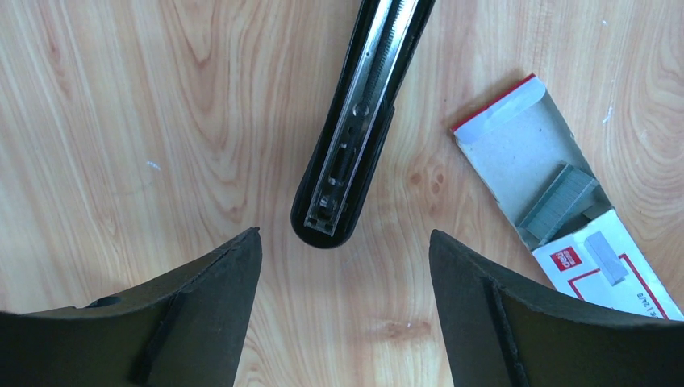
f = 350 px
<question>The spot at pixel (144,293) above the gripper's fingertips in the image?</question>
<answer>No</answer>
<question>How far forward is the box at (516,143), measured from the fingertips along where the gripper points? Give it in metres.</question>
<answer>Approximately 0.035 m</answer>
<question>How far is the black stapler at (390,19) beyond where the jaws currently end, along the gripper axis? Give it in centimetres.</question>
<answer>Approximately 4.0 cm</answer>
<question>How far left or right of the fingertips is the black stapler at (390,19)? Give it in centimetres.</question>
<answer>1.6 cm right</answer>
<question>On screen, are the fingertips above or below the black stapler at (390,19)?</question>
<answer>Below</answer>
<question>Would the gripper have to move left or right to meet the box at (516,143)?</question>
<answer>Right</answer>
